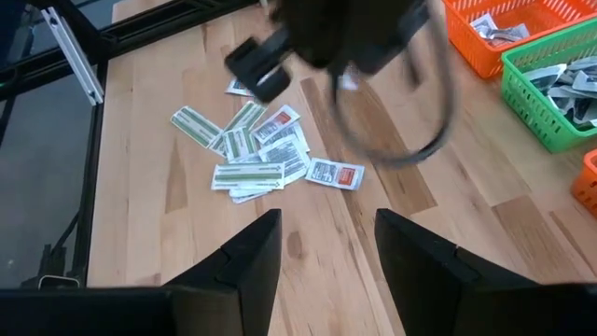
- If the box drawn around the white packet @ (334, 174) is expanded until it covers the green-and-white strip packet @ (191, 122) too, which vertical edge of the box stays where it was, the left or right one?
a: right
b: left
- a: right
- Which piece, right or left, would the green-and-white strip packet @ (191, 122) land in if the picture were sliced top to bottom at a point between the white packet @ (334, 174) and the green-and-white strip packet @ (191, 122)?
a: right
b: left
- b: left
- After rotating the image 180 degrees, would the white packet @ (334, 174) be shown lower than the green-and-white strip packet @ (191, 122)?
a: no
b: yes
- a: no
